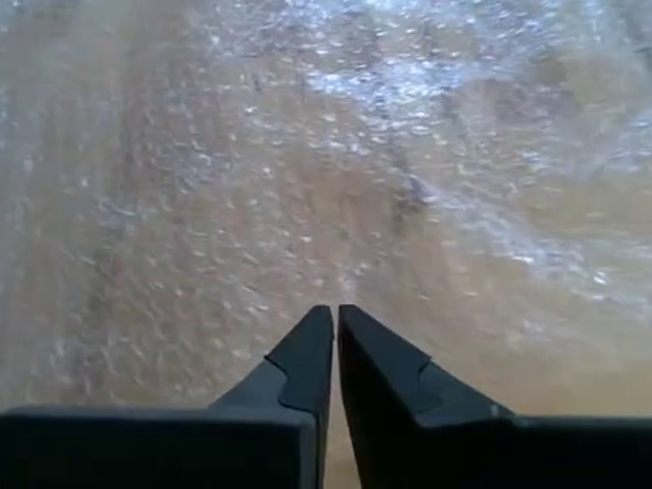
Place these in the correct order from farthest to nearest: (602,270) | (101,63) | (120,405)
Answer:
(101,63) > (602,270) > (120,405)

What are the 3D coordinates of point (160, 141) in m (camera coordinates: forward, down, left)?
(0.200, -0.048, 0.077)

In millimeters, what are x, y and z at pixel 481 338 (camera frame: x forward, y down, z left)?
(164, 34, -56)

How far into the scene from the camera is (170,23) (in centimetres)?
24.1

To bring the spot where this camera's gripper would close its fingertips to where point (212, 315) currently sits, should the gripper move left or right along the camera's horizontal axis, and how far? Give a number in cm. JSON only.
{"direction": "left", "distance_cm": 4.4}

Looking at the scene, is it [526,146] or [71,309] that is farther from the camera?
[526,146]

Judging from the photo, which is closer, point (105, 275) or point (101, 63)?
point (105, 275)

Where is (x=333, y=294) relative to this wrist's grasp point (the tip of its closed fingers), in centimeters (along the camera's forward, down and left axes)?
(5.9, -0.1, -0.1)

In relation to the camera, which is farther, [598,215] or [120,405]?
[598,215]

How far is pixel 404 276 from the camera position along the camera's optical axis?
0.571 ft

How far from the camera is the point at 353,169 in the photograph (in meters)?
0.198

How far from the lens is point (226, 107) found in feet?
0.696

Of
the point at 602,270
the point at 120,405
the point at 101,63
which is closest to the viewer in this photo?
the point at 120,405

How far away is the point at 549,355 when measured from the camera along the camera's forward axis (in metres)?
0.163

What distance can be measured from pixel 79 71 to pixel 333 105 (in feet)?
0.442

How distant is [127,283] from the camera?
0.167 m

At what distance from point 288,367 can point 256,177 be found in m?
0.135

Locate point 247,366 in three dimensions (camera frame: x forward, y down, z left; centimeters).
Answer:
(15.4, 4.3, 2.8)

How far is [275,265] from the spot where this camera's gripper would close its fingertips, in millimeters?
68

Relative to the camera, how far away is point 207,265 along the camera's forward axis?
0.564ft

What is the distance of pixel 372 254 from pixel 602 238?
0.094 m

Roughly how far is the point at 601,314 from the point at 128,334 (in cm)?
17.6

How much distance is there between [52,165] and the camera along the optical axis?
192 mm

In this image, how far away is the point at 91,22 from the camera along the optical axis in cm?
23.9

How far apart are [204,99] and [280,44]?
0.056 metres

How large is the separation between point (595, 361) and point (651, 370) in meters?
0.019

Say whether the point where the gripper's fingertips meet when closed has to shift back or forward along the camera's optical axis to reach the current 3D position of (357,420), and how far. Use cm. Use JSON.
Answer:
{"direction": "back", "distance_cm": 2.7}
